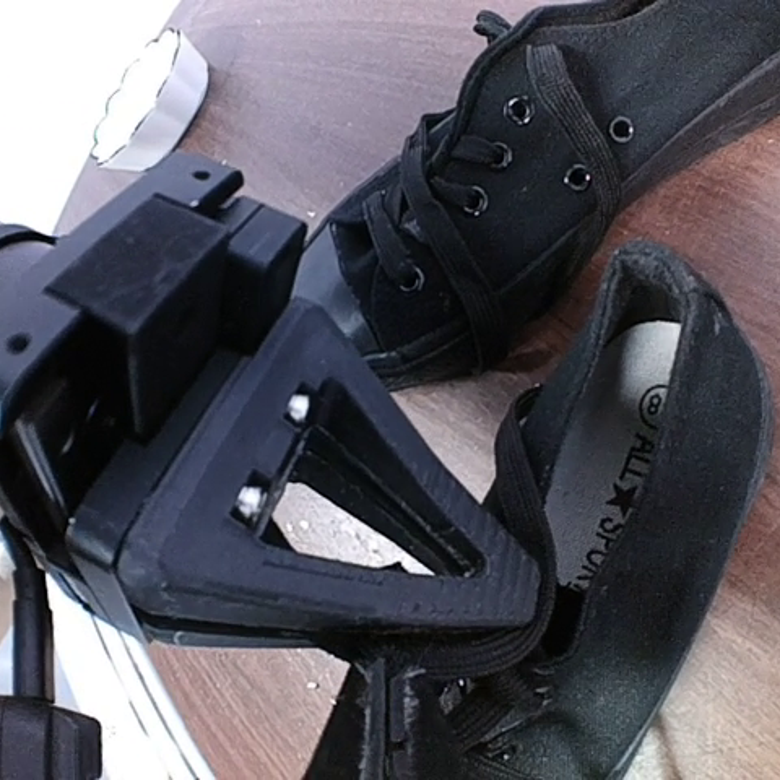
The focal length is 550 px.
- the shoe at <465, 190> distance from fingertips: 137 mm
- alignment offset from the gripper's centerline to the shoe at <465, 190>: right 25 mm, up 77 mm
